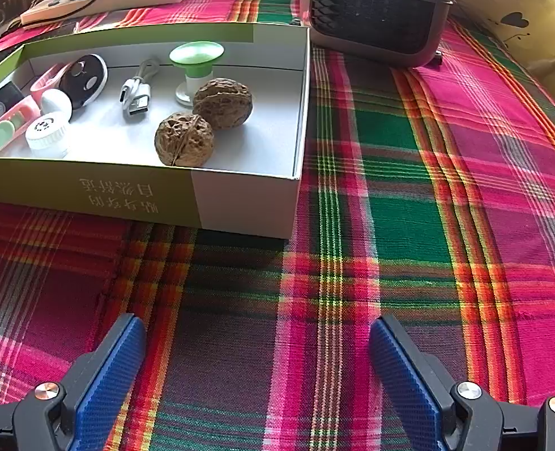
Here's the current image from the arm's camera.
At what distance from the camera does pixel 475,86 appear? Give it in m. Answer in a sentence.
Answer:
Measured from the camera, pixel 475,86 is 0.254 meters away.
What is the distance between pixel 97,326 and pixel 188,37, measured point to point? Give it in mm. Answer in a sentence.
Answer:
A straight line from pixel 97,326 to pixel 188,37 would be 195 millimeters long.
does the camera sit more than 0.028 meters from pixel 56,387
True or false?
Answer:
True
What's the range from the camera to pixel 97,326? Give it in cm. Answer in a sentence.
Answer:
Pixel 97,326 is at a depth of 11.5 centimeters.
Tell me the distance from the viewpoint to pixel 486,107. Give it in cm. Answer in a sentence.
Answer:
In this image, the depth of pixel 486,107 is roughly 23.0 centimeters.
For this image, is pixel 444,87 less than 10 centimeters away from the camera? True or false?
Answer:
False
